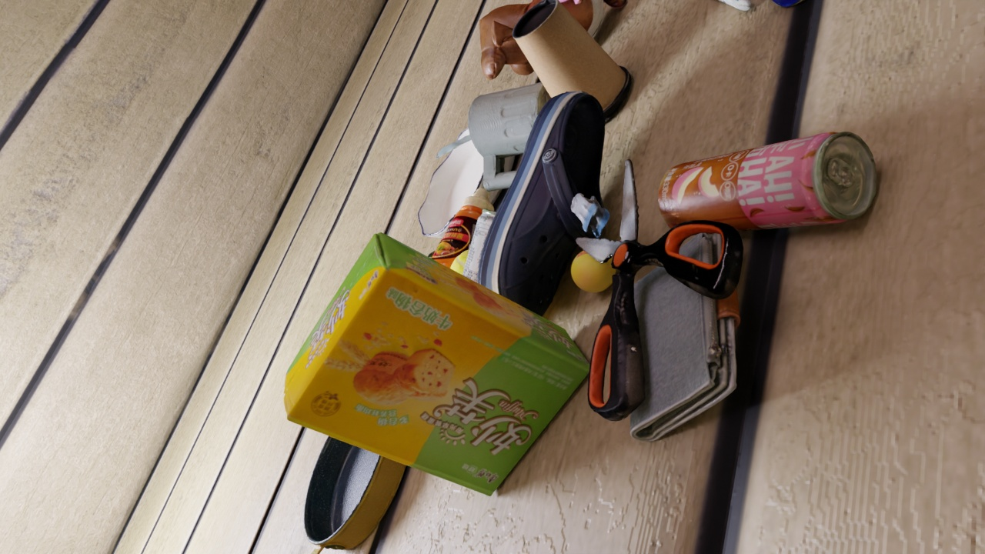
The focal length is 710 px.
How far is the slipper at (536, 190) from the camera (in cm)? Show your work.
Opposite edges: (598, 102), (513, 301)
Actual span across the view ~ 21.1 cm
Span in pixels = sqrt((598 - 513)**2 + (301 - 102)**2) = 216 px
Distance = focal length * actual span / span in pixels = 710 * 21.1 / 216 = 69.4 cm
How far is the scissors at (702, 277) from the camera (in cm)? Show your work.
Opposite edges: (725, 223), (600, 415)
Actual span across the view ~ 17.0 cm
Span in pixels = sqrt((725 - 600)**2 + (415 - 223)**2) = 229 px
Distance = focal length * actual span / span in pixels = 710 * 17.0 / 229 = 52.7 cm
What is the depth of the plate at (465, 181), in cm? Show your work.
Opposite edges: (495, 154), (422, 234)
Actual span across the view ~ 15.8 cm
Span in pixels = sqrt((495 - 422)**2 + (234 - 154)**2) = 108 px
Distance = focal length * actual span / span in pixels = 710 * 15.8 / 108 = 103.9 cm
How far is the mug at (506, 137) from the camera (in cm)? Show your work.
Opposite edges: (537, 82), (489, 190)
Actual span across the view ~ 14.5 cm
Span in pixels = sqrt((537 - 489)**2 + (190 - 82)**2) = 118 px
Distance = focal length * actual span / span in pixels = 710 * 14.5 / 118 = 87.2 cm
